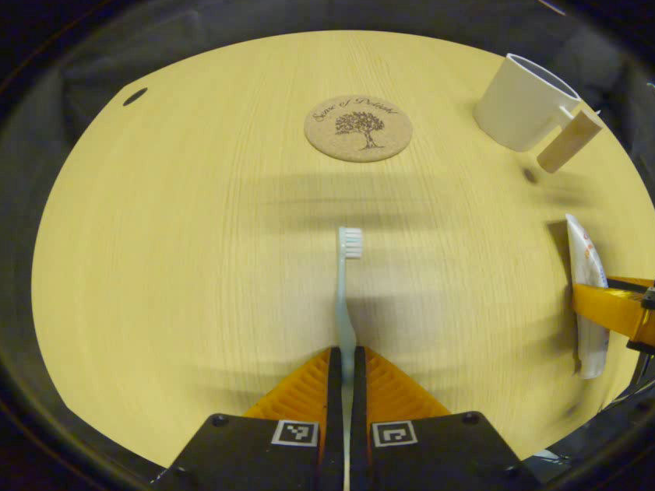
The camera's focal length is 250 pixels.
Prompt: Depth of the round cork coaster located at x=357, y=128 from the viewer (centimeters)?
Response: About 21.4 cm.

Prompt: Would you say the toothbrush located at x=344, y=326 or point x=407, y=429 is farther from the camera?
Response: The toothbrush located at x=344, y=326.

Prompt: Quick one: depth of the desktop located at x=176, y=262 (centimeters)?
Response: About 18.6 cm.

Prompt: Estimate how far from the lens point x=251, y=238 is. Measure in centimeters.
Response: About 18.9 cm.

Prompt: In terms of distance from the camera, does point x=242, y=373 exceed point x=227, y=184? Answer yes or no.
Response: No.

